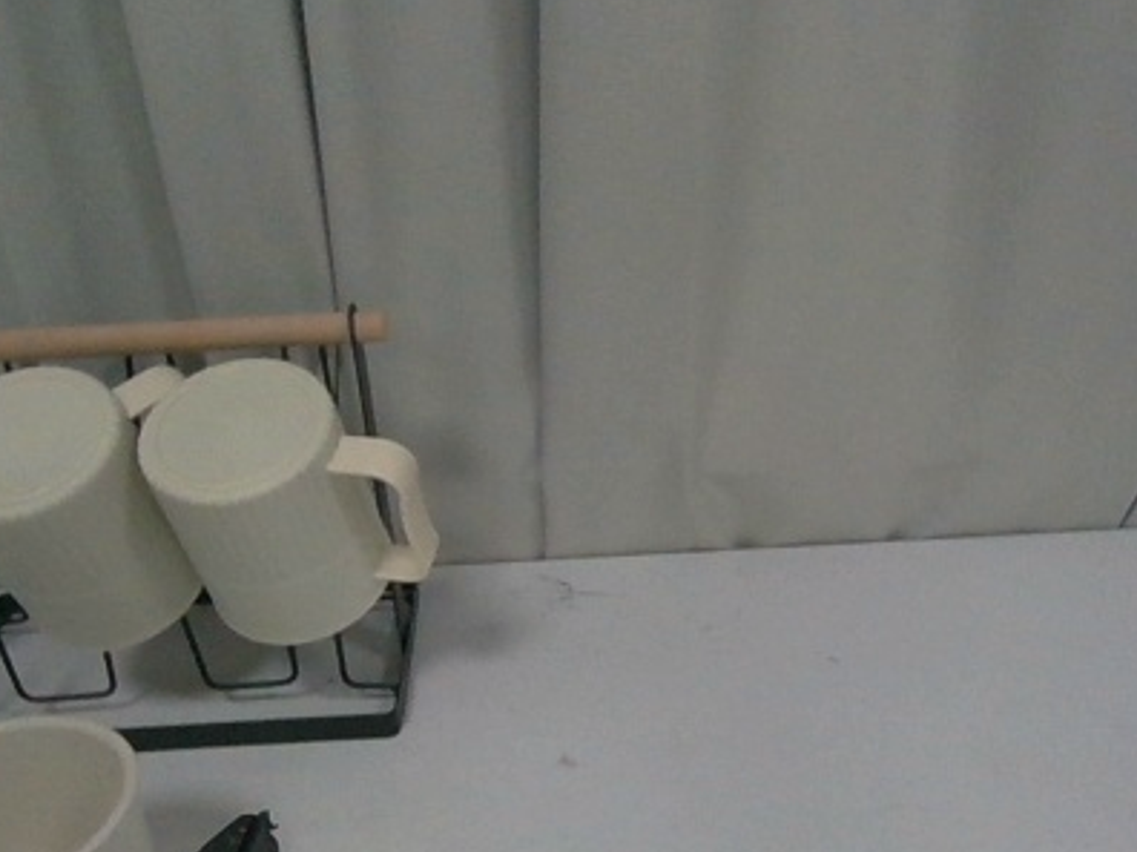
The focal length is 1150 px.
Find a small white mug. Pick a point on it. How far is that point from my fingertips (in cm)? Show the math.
Where the fingertips would meet: at (693, 821), depth ≈ 10.0 cm
Small white mug: at (33, 477), depth ≈ 40.4 cm
Forward = object depth - fingertip depth = 40.4 - 10.0 = 30.4 cm
Right of the fingertips ≈ -21.1 cm
Down from the fingertips ≈ -5.3 cm
Straight-line distance = √(forward² + right² + down²) = √(30.4² + (-21.1)² + (-5.3)²) = 37.4 cm
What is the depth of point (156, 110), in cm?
46.5
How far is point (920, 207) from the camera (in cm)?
52.5
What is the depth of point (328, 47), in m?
0.46
